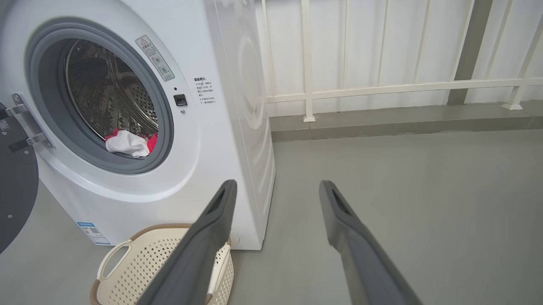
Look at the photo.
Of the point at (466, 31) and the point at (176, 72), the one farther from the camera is the point at (466, 31).
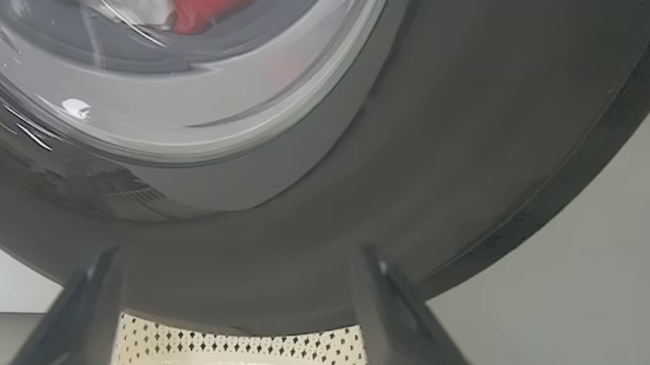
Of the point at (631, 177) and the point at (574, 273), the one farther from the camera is the point at (631, 177).
